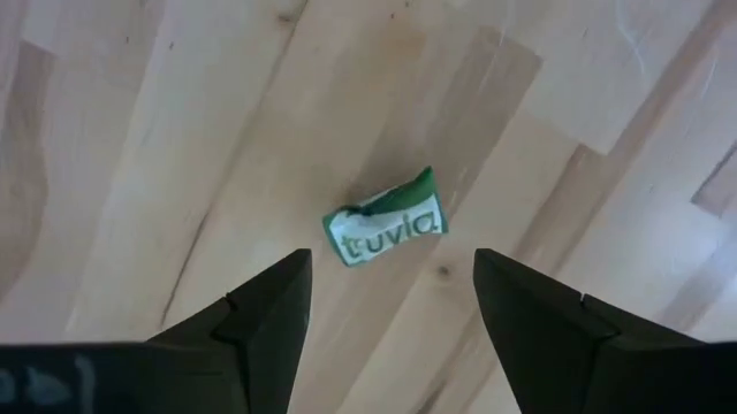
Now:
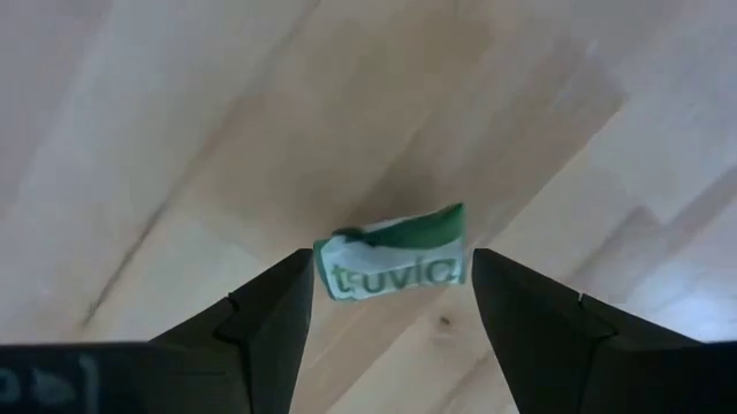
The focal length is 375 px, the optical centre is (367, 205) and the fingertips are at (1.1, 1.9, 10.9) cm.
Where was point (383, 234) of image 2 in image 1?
[374, 205]
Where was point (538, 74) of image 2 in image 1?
[468, 56]
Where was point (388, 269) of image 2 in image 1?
[384, 230]
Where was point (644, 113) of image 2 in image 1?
[560, 68]
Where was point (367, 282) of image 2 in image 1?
[370, 244]
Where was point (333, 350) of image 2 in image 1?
[358, 310]
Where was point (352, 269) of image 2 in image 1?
[357, 237]
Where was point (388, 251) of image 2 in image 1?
[381, 216]
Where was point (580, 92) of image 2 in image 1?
[505, 63]
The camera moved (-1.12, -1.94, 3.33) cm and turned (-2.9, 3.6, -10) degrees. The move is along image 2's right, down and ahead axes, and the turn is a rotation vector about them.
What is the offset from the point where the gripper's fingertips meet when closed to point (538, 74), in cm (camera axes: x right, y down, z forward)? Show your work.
Same point in image 1: (468, 56)
Lens distortion: small
With the camera's turn undone = (468, 56) rotated by (2.9, -3.6, 10) degrees = (471, 54)
Disparity in x = 471 − 538 = -67 px
Pixels from centre = 471 − 367 = 104 px
Depth = (focal length × move right − pixels from centre × move ahead) ÷ disparity = (375 × (-1.12) − 104 × 3.33) ÷ (-67) = (-420 − 346.32) ÷ (-67) = -766.32 ÷ (-67) = 11.4 cm
Right of the camera = (x − centre x) × depth ÷ focal length = (538 − 367) × 11.4 ÷ 375 = 5.2 cm
Down from the camera = (y − centre y) × depth ÷ focal length = (74 − 205) × 11.4 ÷ 375 = -4.0 cm
From the fingertips = (right, down, depth) − fingertips = (5.2, -4.0, 11.4) − (1.1, 1.9, 10.9) = (4.1, -5.9, 0.5) cm
If I closed now, would that point be between the fingertips? no
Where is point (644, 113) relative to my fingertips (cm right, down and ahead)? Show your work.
Same point in image 1: (560, 68)
Lens distortion: small
With the camera's turn undone = (560, 68) rotated by (2.9, -3.6, 10) degrees = (556, 84)
Disparity in x = 556 − 644 = -88 px
Pixels from centre = 556 − 367 = 189 px
Depth = (focal length × move right − pixels from centre × move ahead) ÷ disparity = (375 × (-1.12) − 189 × 3.33) ÷ (-88) = (-420 − 629.37) ÷ (-88) = -1049.37 ÷ (-88) = 11.9 cm
Right of the camera = (x − centre x) × depth ÷ focal length = (644 − 367) × 11.9 ÷ 375 = 8.8 cm
Down from the camera = (y − centre y) × depth ÷ focal length = (113 − 205) × 11.9 ÷ 375 = -2.9 cm
From the fingertips = (right, down, depth) − fingertips = (8.8, -2.9, 11.9) − (1.1, 1.9, 10.9) = (7.7, -4.8, 1.0) cm
If I closed now, would that point be between the fingertips? no
